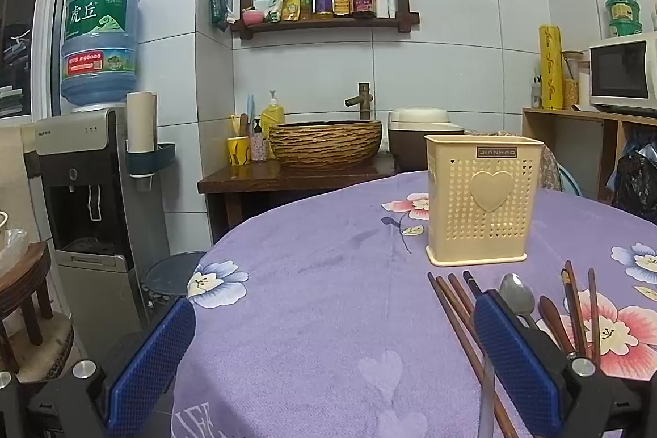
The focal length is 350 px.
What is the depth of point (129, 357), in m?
0.068
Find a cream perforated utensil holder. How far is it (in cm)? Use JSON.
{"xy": [483, 203], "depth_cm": 38.4}
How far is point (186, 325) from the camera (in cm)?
9.7
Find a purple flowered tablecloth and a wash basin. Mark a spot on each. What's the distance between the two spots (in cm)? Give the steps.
Purple flowered tablecloth: at (334, 325), depth ≈ 30.5 cm
Wash basin: at (325, 144), depth ≈ 101.6 cm
Gap across the image ≈ 27.1 cm
Depth gap = 101.6 - 30.5 = 71.1 cm
Distance = √(gap across the image² + depth gap²) = √(27.1² + 71.1²) = 76.1 cm
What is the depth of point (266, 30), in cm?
130.0
